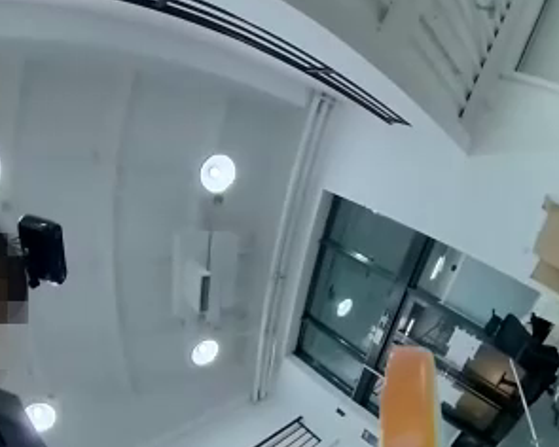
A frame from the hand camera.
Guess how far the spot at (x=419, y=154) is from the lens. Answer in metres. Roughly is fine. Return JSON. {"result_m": 3.8}
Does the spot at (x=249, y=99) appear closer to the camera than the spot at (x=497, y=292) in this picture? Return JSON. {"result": false}
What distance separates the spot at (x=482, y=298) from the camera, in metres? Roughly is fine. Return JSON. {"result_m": 3.1}
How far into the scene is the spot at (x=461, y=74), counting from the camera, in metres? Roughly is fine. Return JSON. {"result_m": 2.9}
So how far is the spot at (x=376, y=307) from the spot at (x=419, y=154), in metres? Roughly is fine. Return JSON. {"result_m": 2.6}
